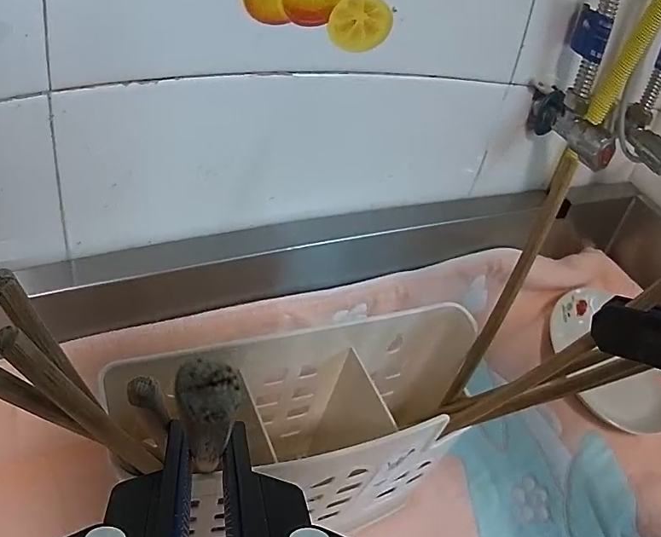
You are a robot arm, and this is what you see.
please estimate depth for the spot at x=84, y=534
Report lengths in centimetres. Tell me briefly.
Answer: The depth of the spot at x=84, y=534 is 7.0 centimeters.
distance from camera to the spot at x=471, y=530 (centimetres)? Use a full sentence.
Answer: Seen from the camera, the spot at x=471, y=530 lies at a depth of 33.8 centimeters.
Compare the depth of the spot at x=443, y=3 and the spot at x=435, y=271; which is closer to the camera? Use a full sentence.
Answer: Of the spot at x=443, y=3 and the spot at x=435, y=271, nearest the camera position is the spot at x=443, y=3.
